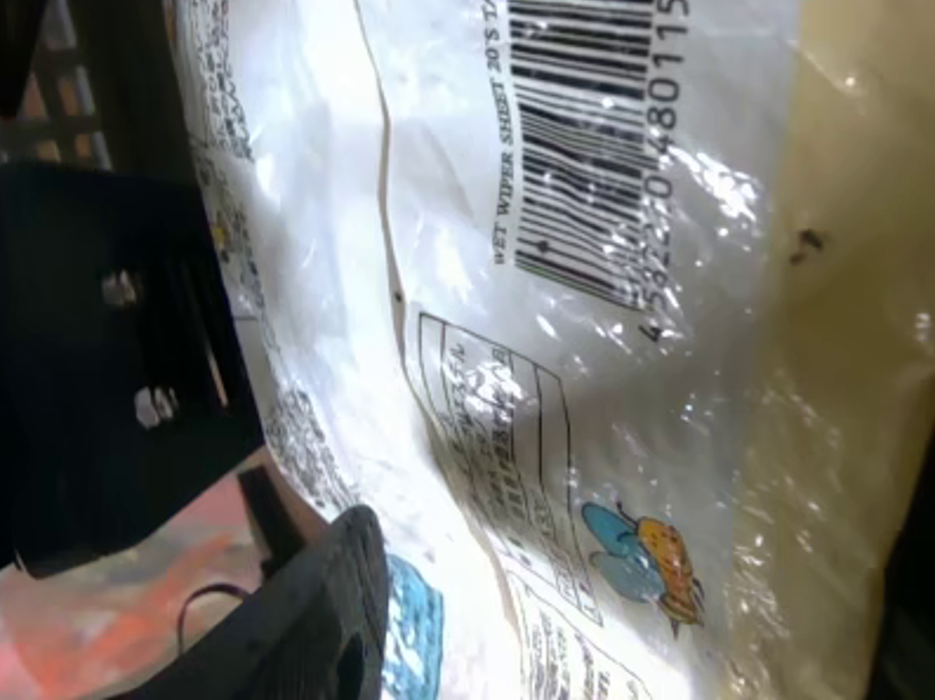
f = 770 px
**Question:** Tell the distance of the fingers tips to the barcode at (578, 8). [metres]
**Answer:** approximately 0.064 metres

